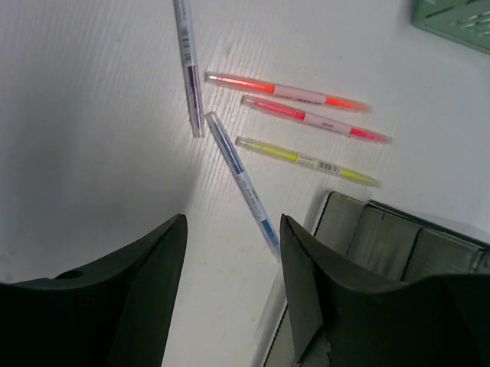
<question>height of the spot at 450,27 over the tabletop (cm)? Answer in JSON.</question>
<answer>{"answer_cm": 1.8}</answer>
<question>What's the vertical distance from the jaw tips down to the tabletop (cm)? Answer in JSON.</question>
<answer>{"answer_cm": 10.5}</answer>
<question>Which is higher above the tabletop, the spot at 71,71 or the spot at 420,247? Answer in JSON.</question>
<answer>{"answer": "spot at 420,247"}</answer>
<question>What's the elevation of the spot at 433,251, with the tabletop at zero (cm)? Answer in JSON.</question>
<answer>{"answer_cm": 7.8}</answer>
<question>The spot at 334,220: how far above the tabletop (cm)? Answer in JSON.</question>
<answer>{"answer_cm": 2.8}</answer>
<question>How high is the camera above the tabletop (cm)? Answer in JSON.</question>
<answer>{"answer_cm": 24.2}</answer>
